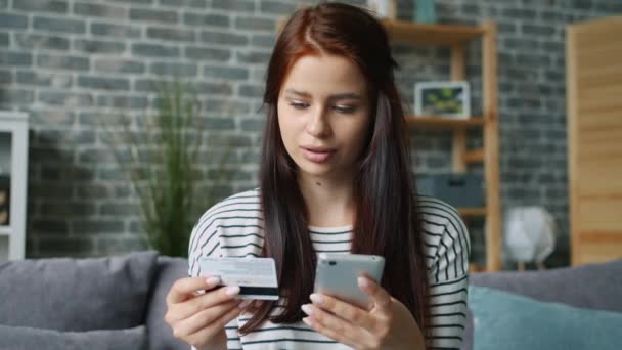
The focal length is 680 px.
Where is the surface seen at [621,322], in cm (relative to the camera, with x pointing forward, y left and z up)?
(167, -77, -36)

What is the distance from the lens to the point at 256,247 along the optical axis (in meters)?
1.30

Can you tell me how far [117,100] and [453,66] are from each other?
1.88 meters

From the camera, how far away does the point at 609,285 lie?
1.90 metres

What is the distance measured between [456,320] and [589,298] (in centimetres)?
80

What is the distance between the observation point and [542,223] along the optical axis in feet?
11.9

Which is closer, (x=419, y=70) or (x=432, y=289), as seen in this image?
(x=432, y=289)

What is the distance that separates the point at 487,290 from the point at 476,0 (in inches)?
101

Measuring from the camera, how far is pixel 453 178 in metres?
3.53

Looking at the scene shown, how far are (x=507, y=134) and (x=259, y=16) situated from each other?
161 centimetres

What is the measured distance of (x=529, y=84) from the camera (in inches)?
160

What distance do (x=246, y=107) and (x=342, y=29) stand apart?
2.35 meters

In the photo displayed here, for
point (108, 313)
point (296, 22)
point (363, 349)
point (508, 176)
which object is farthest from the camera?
point (508, 176)

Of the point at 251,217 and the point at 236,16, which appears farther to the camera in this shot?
the point at 236,16

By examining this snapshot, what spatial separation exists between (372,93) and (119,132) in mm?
2307

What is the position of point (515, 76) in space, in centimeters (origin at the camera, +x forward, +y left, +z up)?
(404, -121, 59)

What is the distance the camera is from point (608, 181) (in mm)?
3527

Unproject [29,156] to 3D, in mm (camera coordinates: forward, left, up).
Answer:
(3180, 1321, 89)

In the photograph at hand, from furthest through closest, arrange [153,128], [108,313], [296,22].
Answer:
[153,128] > [108,313] > [296,22]

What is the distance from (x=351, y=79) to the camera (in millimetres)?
1189

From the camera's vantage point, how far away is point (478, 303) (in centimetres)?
177

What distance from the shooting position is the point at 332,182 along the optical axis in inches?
52.7

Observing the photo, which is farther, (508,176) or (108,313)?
(508,176)
